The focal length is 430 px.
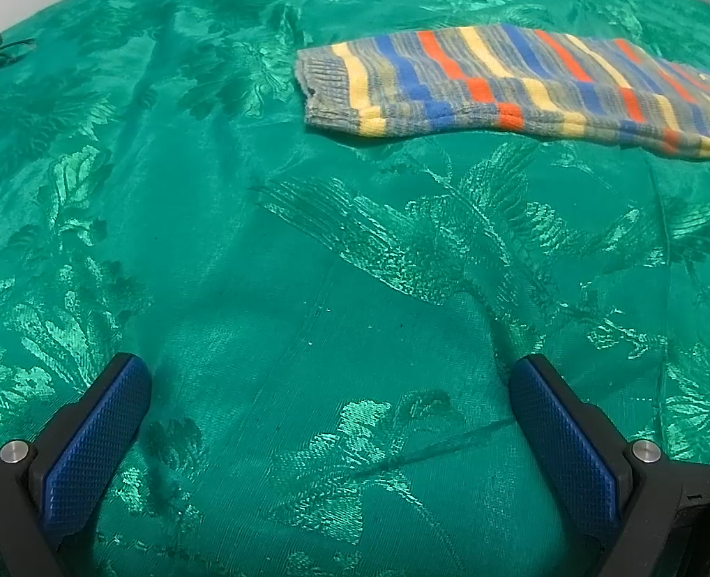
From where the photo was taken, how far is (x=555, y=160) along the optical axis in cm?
14.1

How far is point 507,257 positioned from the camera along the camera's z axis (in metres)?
0.12

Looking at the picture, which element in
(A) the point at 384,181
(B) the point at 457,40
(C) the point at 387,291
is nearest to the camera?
(C) the point at 387,291

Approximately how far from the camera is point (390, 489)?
3.28 inches

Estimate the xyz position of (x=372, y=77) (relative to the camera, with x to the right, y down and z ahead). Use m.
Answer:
(0.008, -0.089, 0.168)

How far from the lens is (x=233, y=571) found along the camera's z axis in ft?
0.23

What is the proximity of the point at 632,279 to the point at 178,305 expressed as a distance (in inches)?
5.10

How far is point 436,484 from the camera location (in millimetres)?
84

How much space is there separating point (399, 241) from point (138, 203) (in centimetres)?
8.5

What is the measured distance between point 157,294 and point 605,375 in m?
0.12

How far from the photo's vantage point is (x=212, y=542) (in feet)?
0.24

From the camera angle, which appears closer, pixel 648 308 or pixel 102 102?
pixel 648 308

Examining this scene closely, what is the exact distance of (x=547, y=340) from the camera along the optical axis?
10.4 centimetres

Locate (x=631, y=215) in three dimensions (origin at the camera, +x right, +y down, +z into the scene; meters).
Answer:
(0.095, -0.022, 0.123)

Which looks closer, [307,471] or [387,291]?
[307,471]

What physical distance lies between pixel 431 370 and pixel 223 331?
5.2 cm

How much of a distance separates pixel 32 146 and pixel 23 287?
0.09 meters

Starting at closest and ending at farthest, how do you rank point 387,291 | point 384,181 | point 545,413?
point 545,413 → point 387,291 → point 384,181

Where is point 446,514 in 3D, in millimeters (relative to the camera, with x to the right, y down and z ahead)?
(19, 47, 80)

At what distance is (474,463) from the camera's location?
3.41 inches

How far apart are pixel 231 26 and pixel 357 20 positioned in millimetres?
81

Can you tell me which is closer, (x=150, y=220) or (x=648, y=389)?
(x=648, y=389)

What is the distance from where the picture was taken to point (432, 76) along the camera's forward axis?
17.0 centimetres
